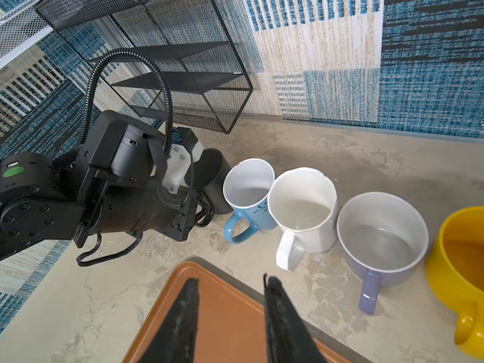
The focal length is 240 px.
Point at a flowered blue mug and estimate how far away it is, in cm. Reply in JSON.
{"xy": [250, 192], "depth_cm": 40.8}
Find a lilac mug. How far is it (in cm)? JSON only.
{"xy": [382, 239], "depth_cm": 32.7}
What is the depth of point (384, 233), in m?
0.331
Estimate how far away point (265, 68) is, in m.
0.498
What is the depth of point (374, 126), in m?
0.462
